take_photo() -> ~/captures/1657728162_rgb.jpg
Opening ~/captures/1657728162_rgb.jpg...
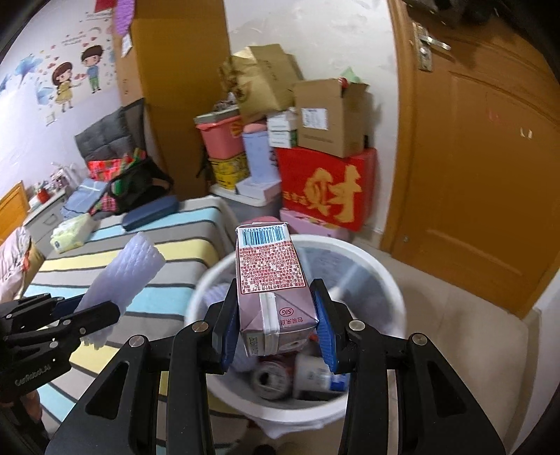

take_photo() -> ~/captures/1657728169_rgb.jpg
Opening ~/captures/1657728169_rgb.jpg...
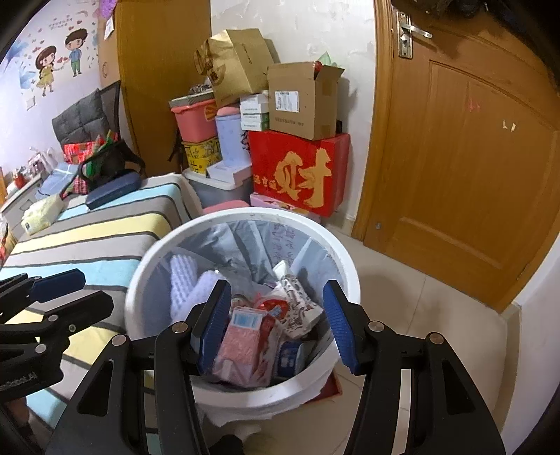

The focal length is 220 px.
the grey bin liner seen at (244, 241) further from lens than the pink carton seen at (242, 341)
Yes.
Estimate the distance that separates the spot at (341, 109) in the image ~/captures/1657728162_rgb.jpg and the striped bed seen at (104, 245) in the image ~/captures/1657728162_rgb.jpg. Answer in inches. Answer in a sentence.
My estimate is 28.8 in.
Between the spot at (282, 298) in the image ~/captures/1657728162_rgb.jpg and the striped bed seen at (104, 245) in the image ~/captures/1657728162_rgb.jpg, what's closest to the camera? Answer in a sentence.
The closer one is the spot at (282, 298) in the image ~/captures/1657728162_rgb.jpg.
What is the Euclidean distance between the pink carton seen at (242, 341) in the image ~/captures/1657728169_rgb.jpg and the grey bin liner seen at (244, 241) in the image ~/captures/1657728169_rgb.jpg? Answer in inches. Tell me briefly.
About 6.5 in, straight-line.
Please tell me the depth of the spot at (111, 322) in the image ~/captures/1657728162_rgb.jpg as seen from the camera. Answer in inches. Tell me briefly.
Maybe 4.4 in.
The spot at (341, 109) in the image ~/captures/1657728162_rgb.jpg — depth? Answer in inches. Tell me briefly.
22.0 in from the camera.
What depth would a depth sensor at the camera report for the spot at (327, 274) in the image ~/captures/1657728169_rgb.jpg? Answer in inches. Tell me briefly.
Depth: 9.3 in.
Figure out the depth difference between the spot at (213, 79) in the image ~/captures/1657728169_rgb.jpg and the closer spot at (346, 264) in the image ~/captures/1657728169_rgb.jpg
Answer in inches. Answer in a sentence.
I'd say 19.1 in.
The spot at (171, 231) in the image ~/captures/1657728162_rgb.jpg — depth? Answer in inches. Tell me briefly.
Around 14.6 in.
